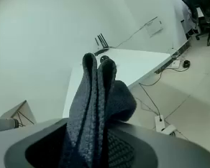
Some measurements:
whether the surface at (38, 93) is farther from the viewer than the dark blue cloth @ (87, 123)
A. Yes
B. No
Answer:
A. Yes
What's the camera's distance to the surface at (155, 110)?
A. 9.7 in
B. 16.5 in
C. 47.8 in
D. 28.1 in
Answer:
C. 47.8 in
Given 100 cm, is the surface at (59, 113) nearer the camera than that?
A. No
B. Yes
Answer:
A. No
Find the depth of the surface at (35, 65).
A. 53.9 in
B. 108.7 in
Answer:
A. 53.9 in
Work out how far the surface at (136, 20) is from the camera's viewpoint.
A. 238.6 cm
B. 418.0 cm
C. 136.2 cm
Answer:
C. 136.2 cm
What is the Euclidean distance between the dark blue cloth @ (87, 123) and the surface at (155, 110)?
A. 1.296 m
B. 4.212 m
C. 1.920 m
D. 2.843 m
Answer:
A. 1.296 m
